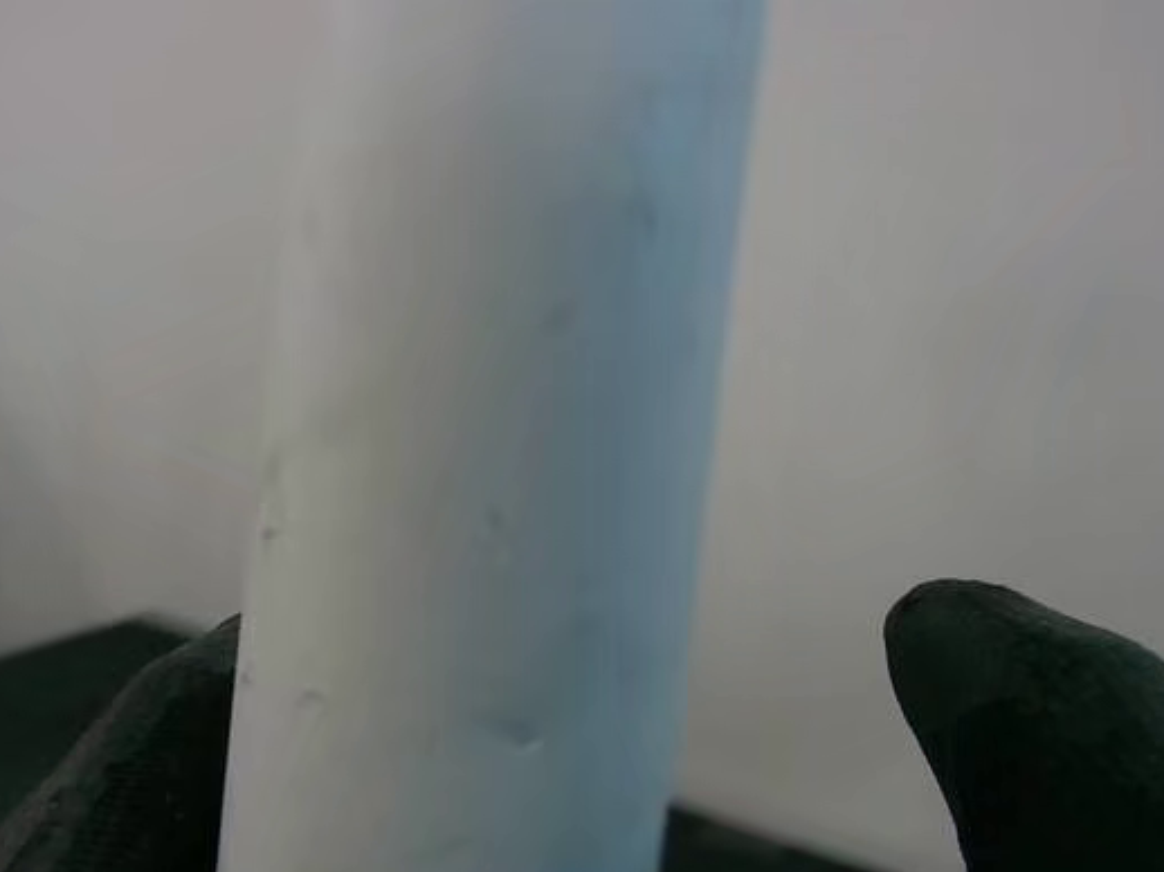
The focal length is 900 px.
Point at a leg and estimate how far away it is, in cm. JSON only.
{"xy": [479, 565], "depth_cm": 5.5}
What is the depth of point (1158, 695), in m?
0.07
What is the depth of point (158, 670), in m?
0.07
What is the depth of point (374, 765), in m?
0.06
